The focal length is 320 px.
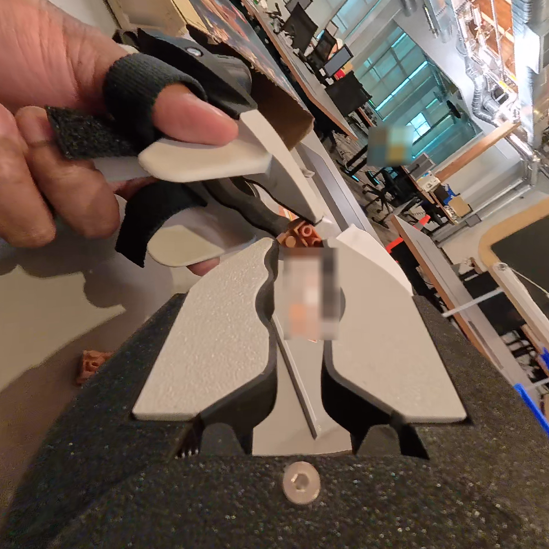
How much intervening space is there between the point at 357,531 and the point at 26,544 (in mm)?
48

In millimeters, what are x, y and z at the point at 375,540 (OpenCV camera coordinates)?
(15, 37, 44)

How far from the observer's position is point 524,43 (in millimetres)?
3304

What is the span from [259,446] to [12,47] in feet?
0.72

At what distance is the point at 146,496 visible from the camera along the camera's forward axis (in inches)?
2.00

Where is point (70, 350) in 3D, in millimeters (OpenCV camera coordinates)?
(-94, 35, 160)

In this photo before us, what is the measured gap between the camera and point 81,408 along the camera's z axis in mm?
68

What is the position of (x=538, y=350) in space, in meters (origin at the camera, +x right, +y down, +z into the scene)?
(2.881, 0.804, 3.190)

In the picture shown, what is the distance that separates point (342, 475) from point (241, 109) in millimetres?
135

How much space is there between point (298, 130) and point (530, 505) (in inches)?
21.91

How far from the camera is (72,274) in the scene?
180 mm

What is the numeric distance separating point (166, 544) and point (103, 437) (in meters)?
0.03

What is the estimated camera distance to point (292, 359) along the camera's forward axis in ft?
0.84

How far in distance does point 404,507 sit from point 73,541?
0.05 metres

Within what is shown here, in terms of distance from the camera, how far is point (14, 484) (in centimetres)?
12.4

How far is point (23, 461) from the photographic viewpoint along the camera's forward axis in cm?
12.9

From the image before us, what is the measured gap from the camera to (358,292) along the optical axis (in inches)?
3.70

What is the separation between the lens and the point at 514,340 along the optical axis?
4.18 metres
